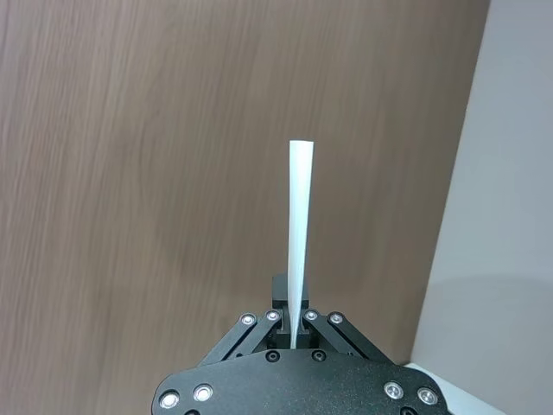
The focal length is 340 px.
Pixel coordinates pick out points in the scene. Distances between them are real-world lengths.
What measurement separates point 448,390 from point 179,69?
743mm

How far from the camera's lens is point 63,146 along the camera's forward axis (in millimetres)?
272

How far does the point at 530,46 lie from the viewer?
0.565 meters

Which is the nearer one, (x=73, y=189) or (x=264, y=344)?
(x=264, y=344)

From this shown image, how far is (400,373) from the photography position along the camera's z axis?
0.375ft

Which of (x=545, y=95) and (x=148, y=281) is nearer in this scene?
(x=148, y=281)

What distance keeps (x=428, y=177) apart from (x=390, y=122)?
0.582 feet

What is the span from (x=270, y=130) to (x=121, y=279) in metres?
0.226

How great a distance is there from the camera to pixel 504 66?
0.599 m

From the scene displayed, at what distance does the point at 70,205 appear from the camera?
11.14 inches

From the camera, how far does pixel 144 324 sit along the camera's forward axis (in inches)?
13.63

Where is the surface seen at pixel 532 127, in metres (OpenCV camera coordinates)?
(0.424, -0.135, 0.555)

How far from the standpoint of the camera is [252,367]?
0.390 feet

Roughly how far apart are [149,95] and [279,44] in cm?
16.5

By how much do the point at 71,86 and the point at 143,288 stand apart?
0.192m

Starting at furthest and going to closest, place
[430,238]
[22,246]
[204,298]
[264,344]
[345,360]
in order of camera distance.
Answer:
[430,238], [204,298], [22,246], [264,344], [345,360]

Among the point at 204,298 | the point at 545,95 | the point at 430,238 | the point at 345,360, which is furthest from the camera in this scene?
the point at 430,238

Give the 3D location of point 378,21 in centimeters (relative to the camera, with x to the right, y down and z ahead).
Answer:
(14.6, -26.8, 48.1)

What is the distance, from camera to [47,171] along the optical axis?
26.8 cm

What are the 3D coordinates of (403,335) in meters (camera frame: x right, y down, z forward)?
(0.280, 0.279, 0.744)

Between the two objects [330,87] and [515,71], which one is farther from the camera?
[515,71]

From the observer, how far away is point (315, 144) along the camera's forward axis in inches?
17.79

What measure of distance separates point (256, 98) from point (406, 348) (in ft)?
2.181
